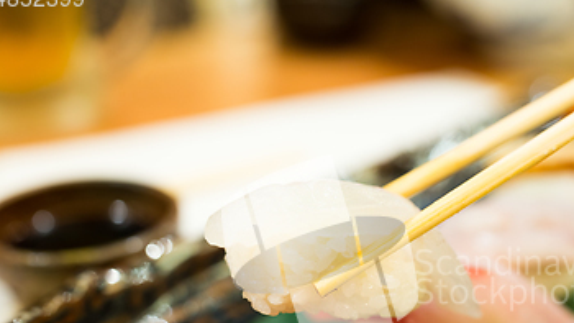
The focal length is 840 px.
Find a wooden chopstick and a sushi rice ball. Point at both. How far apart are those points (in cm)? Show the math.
Wooden chopstick: pixel (571, 128), depth ≈ 22.3 cm
Sushi rice ball: pixel (327, 243), depth ≈ 20.4 cm
Offset in the image plane ≈ 7.0 cm
Depth offset = 22.3 − 20.4 = 1.9 cm
Total distance = √(offset in the image plane² + depth offset²) = √(7.0² + 1.9²) = 7.3 cm
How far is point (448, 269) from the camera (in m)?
0.219
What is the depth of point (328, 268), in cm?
20.5
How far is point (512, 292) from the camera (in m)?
0.259
